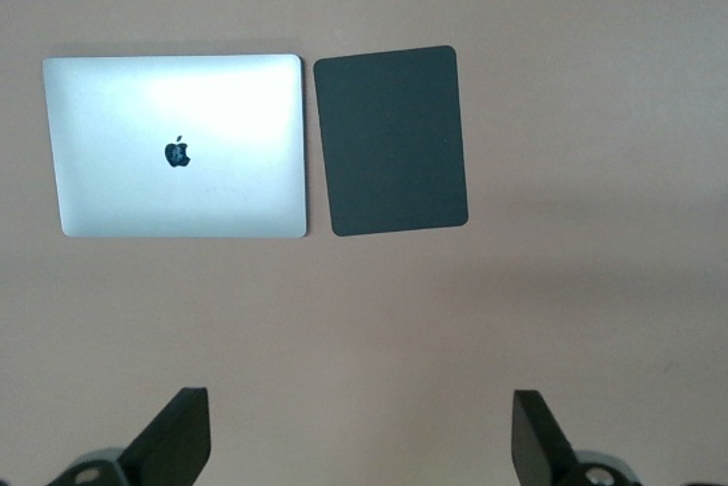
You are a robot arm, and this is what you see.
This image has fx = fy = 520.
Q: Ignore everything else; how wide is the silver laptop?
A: 0.211 m
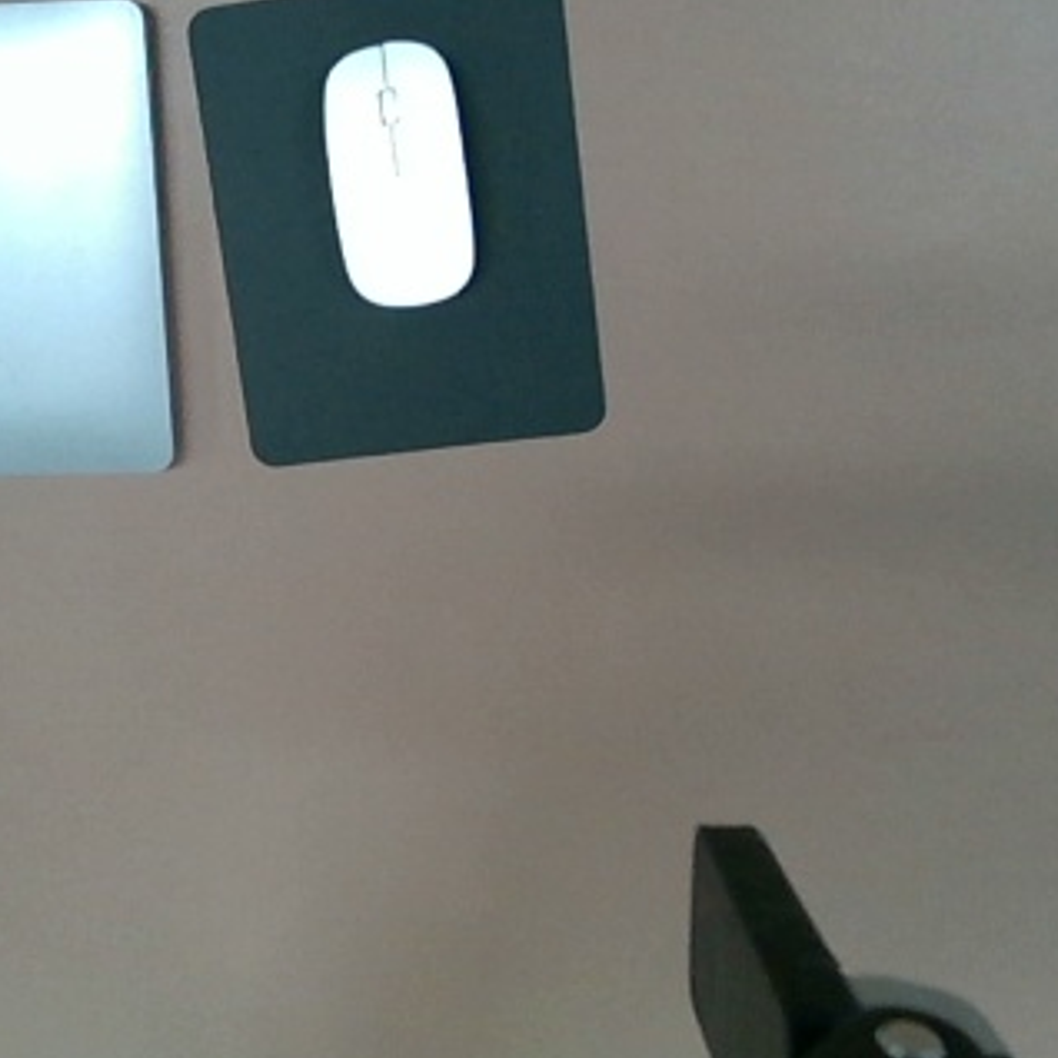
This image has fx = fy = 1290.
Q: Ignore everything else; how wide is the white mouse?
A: 0.058 m
